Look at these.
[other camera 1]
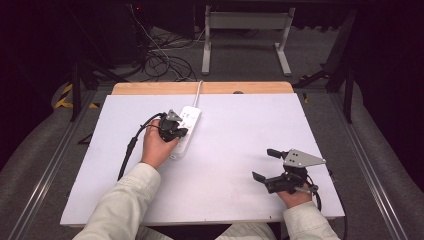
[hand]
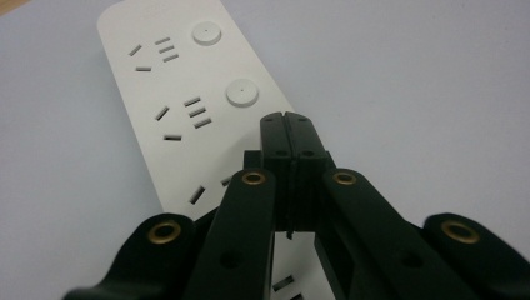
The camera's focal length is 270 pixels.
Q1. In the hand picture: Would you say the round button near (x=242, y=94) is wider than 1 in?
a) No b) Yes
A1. a) No

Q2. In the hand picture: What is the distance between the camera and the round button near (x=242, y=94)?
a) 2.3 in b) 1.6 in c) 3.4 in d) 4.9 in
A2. d) 4.9 in

